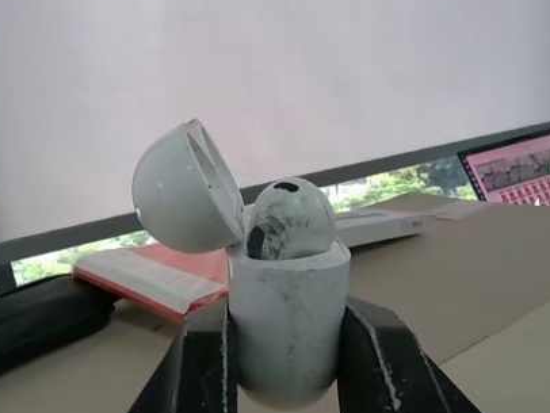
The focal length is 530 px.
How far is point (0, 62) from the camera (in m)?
0.664
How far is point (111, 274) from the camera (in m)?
0.464
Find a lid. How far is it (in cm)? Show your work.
Position in the image: (188, 203)
Edge pixels: (157, 141), (212, 250)
Apparent span = √((212 - 157)² + (250 - 141)²) = 122 px
True span ≈ 1.9 cm
Distance from the camera = focal length · true span / apparent span = 530 · 1.9 / 122 = 8.3 cm
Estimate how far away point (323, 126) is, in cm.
91.2
